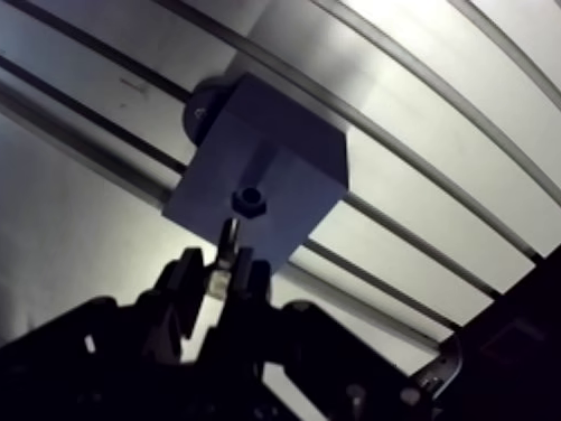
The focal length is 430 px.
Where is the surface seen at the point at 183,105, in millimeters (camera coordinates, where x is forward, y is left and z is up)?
(272, 64, 69)

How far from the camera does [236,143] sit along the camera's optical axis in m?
0.205

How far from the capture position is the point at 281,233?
231 millimetres

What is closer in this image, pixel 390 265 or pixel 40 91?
pixel 40 91

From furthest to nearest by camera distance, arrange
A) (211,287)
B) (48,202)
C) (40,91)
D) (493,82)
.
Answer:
(48,202) > (40,91) > (493,82) > (211,287)

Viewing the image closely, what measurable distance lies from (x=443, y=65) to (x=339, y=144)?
0.270ft

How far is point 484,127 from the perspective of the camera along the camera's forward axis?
10.36 inches

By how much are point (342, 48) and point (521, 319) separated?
6.004 feet

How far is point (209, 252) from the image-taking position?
0.319 m

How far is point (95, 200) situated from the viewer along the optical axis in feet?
1.005

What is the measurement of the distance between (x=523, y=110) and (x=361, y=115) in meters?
0.110

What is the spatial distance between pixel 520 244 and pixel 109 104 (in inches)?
13.04

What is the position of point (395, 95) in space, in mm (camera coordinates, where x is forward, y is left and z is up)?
(253, -71, 71)

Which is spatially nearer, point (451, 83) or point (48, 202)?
point (451, 83)

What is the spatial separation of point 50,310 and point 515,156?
446mm

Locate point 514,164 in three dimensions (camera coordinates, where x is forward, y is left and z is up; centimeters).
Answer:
(26.6, -16.2, 3.3)

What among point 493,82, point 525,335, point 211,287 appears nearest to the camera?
point 211,287

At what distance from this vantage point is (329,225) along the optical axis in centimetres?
31.1

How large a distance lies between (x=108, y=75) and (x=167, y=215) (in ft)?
0.370

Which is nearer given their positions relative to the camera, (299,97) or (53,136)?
(299,97)

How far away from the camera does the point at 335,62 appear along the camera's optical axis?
0.806 feet

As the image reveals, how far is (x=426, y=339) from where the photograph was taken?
0.366m

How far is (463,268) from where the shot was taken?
0.331 m
